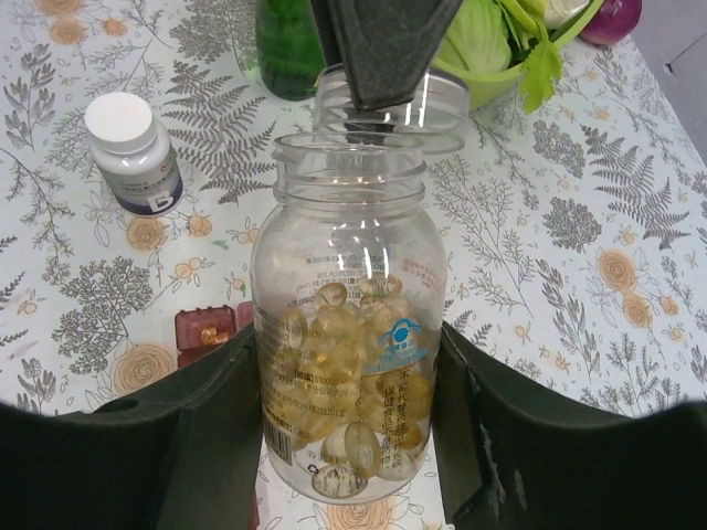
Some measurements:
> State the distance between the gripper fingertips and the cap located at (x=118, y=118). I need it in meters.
0.215 meters.
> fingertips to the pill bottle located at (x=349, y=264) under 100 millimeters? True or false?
True.
